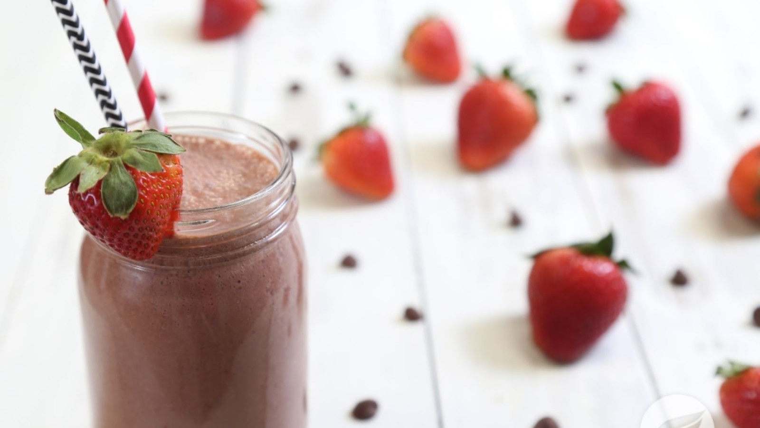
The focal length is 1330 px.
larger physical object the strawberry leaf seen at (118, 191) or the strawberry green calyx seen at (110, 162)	The strawberry green calyx
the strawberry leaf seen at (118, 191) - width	0.012 metres
